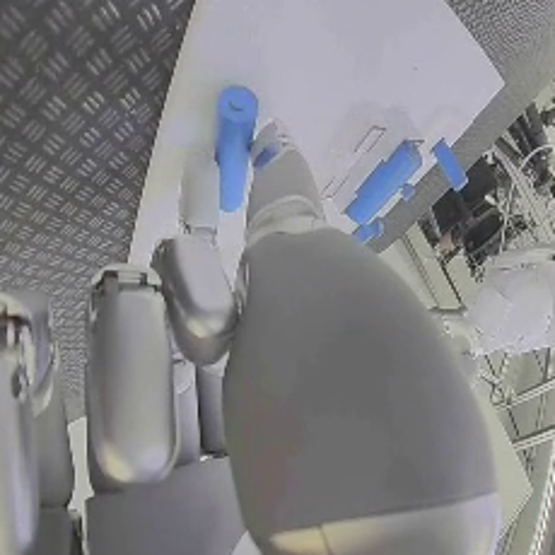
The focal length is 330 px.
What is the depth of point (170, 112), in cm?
10.9
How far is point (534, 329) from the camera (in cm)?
31.9
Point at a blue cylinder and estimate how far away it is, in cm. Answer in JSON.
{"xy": [406, 160], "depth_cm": 19.6}
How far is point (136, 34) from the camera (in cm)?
8.1
